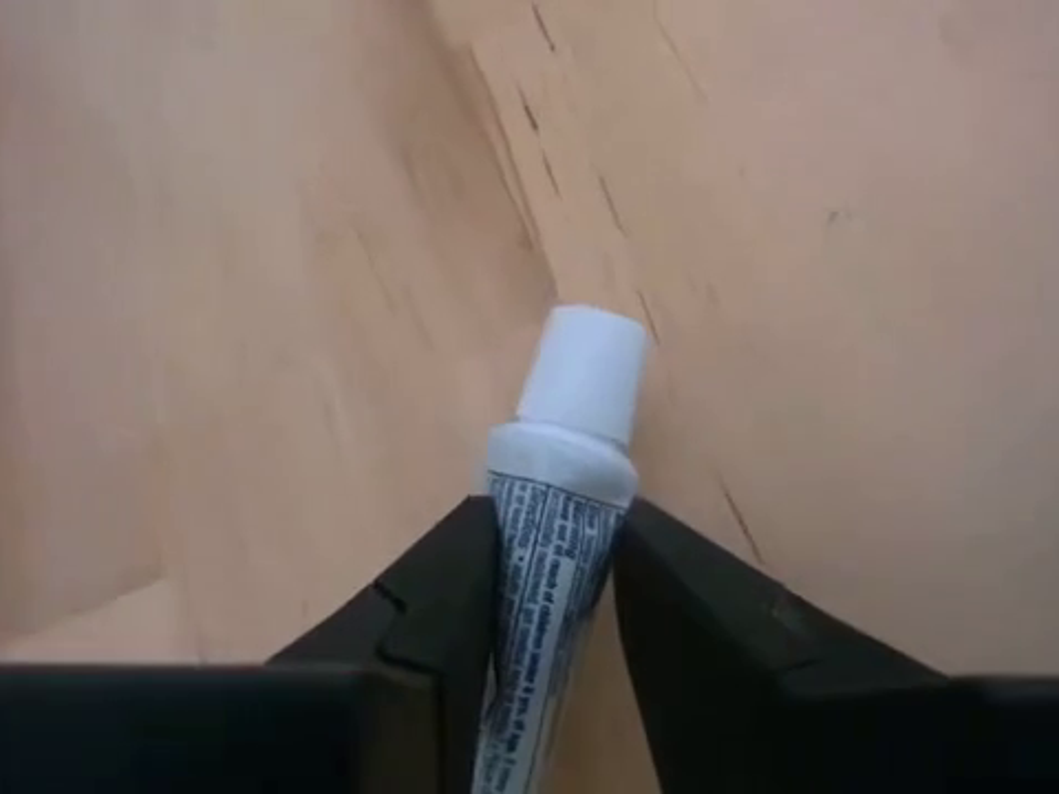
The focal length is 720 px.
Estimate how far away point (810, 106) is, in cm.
13.6
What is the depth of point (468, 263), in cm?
14.5
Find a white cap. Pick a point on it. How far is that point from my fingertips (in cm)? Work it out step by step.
Where the fingertips would meet: pixel (568, 523), depth ≈ 10.9 cm
White cap: pixel (587, 362), depth ≈ 10.2 cm
Ahead = object depth - fingertip depth = 10.2 - 10.9 = -0.7 cm
Right of the fingertips ≈ 0.2 cm
Down from the fingertips ≈ -2.4 cm
Total distance = √(ahead² + right² + down²) = √((-0.7)² + 0.2² + (-2.4)²) = 2.5 cm
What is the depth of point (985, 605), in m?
0.105
